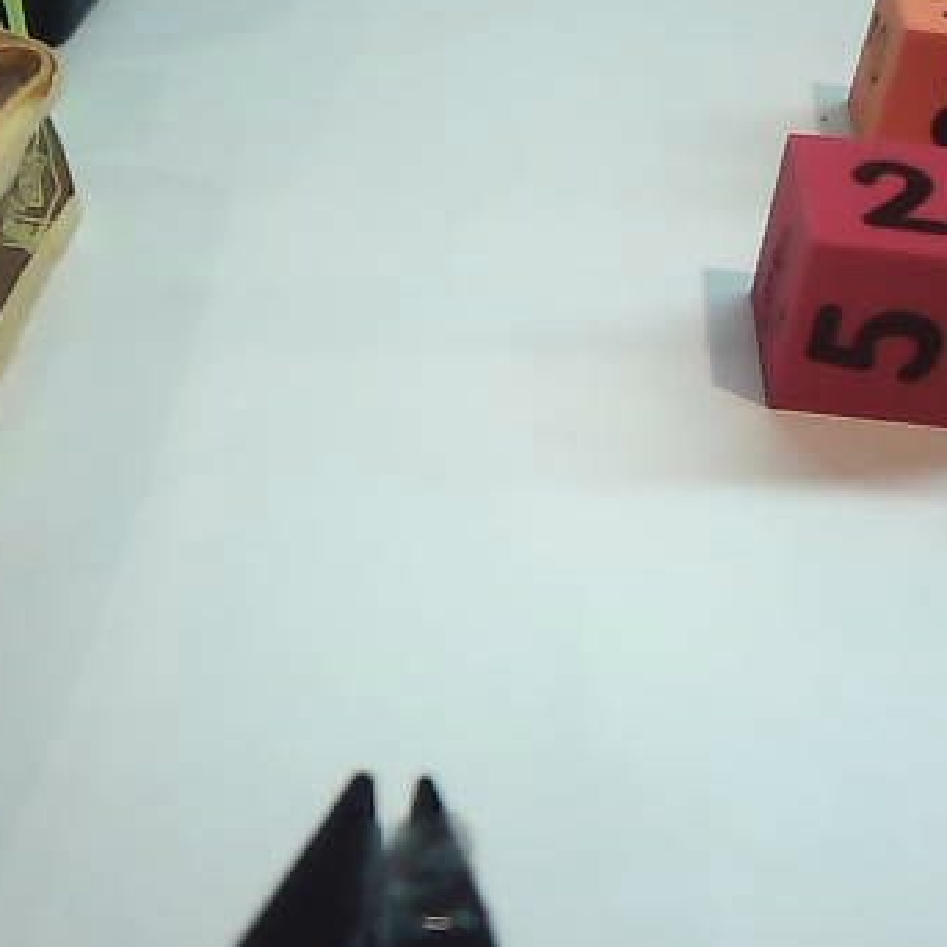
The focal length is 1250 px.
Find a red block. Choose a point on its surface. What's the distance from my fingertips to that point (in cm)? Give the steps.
Where the fingertips would meet: pixel (389, 826), depth ≈ 9.5 cm
Red block: pixel (895, 263), depth ≈ 28.4 cm
Forward = object depth - fingertip depth = 28.4 - 9.5 = 18.9 cm
Right of the fingertips ≈ 9.6 cm
Down from the fingertips ≈ -5.2 cm
Distance = sqrt(forward^2 + right^2 + down^2) = sqrt(18.9^2 + 9.6^2 + (-5.2)^2) = 21.8 cm
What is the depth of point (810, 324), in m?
0.30
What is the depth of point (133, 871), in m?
0.21
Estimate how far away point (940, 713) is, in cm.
24.6
